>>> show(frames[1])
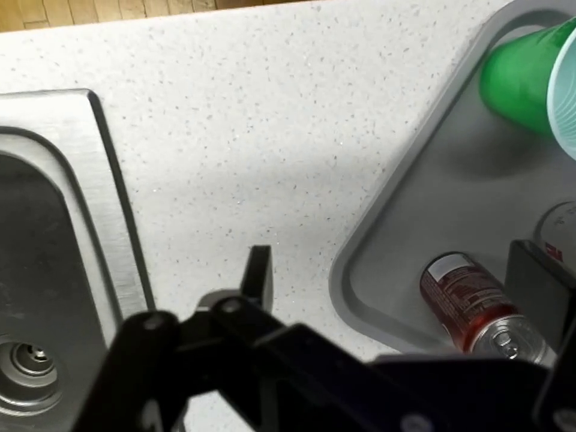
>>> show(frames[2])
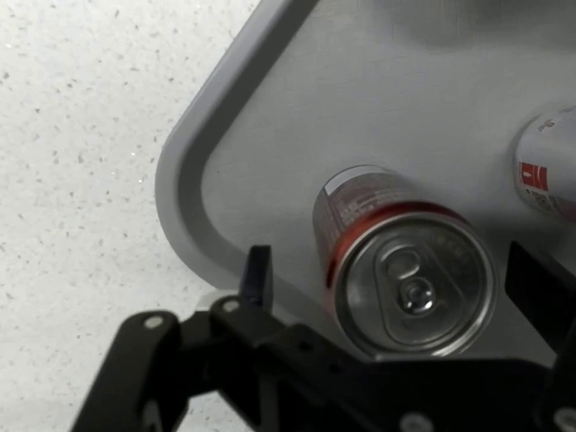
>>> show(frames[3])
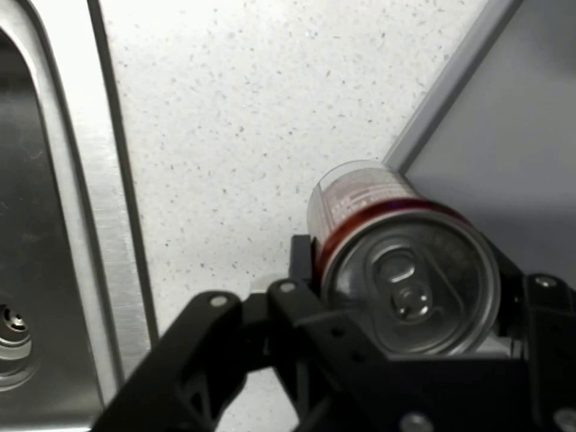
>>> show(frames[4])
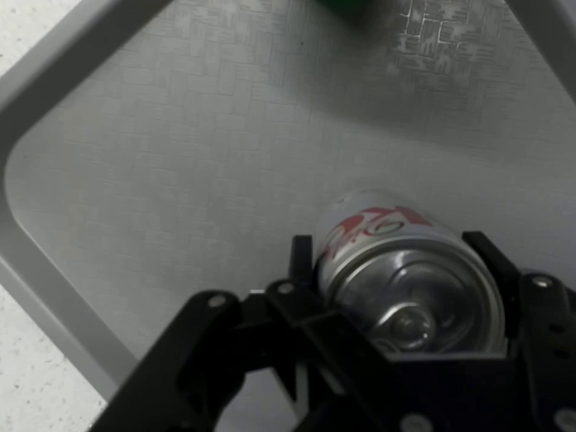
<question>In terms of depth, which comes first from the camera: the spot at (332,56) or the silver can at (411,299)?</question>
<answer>The silver can at (411,299)</answer>
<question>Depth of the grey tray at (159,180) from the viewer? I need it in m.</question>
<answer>0.236 m</answer>
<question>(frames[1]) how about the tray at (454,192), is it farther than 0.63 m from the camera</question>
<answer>No</answer>
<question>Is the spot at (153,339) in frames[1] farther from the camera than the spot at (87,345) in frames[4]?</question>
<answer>No</answer>
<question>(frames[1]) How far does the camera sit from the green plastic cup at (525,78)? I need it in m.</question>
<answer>0.258 m</answer>
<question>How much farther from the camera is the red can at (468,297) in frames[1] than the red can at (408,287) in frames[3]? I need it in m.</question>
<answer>0.167 m</answer>
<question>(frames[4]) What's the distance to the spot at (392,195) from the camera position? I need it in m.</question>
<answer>0.226 m</answer>
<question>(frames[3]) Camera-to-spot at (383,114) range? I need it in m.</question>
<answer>0.277 m</answer>
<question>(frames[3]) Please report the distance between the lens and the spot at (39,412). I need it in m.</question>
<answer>0.469 m</answer>
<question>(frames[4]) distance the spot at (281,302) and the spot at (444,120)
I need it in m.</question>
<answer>0.146 m</answer>
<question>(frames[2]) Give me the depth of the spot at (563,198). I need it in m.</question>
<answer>0.196 m</answer>
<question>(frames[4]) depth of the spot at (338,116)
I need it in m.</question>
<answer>0.222 m</answer>
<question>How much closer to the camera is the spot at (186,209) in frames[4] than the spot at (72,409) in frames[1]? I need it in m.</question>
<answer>0.325 m</answer>
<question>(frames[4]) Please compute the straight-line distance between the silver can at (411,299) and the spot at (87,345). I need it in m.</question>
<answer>0.186 m</answer>
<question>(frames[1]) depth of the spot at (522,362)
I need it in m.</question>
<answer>0.093 m</answer>
